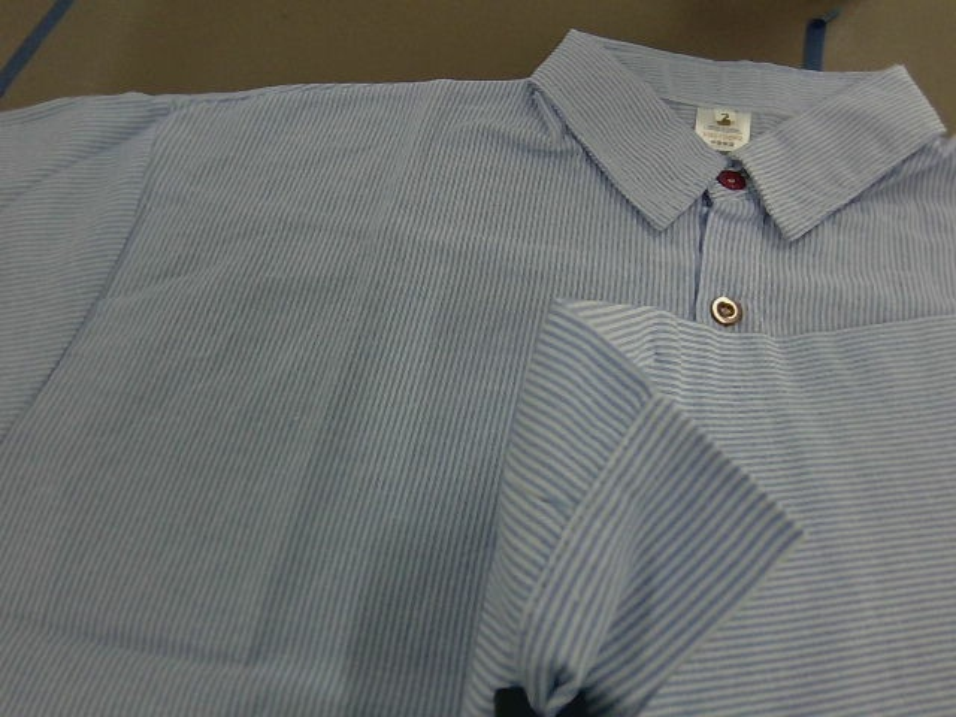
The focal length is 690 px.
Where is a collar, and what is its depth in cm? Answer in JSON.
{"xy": [852, 126], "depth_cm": 32.4}
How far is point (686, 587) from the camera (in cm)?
15.7
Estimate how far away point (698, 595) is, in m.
0.16
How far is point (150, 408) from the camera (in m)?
0.26
